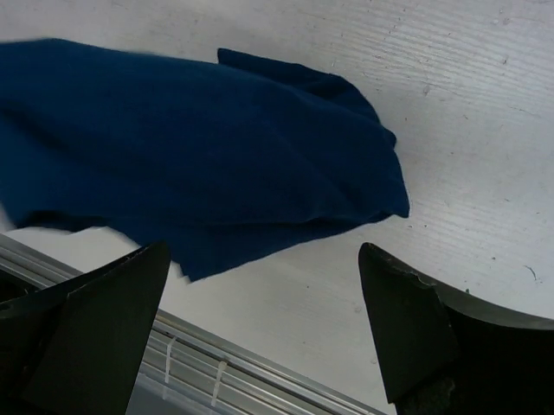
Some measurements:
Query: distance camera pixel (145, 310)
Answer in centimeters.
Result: The depth is 12.6 centimeters.
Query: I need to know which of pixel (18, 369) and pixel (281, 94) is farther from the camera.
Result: The farther one is pixel (281, 94).
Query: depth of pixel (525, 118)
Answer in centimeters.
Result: I'd say 21.5 centimeters.
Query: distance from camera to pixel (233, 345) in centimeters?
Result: Depth: 36.6 centimeters.
